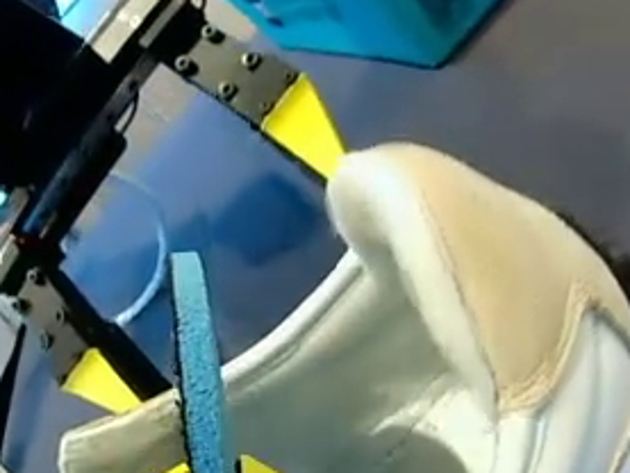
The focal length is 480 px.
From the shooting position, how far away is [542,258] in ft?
0.232

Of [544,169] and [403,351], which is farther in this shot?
[544,169]

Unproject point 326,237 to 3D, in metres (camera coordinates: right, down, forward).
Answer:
(0.007, 0.001, 0.295)

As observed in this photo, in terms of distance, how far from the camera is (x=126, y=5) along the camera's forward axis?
0.478 feet

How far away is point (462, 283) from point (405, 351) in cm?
6.9

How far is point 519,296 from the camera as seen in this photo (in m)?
0.067

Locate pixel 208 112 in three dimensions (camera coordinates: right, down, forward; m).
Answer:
(-0.154, -0.187, 0.689)

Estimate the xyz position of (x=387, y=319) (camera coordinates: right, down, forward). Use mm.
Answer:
(19, 21, 123)

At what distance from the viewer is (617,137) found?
185 mm

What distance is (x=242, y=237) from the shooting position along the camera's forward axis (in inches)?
14.80

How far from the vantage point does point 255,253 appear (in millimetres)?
345

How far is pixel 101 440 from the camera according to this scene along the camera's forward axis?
0.334ft

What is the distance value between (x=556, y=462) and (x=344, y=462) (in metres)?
0.095

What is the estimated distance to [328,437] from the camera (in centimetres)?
14.0

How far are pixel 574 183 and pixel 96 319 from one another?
0.667 feet

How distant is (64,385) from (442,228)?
0.441 ft

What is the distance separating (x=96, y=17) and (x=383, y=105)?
5.548 ft

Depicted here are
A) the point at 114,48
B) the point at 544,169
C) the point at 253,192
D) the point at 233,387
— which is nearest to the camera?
the point at 233,387

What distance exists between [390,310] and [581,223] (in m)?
0.109

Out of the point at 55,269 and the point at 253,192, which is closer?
the point at 55,269

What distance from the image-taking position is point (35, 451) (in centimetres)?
41.5

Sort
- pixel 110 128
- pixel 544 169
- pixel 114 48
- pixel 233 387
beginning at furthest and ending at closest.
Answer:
pixel 544 169, pixel 110 128, pixel 114 48, pixel 233 387

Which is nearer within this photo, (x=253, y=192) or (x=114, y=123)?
(x=114, y=123)
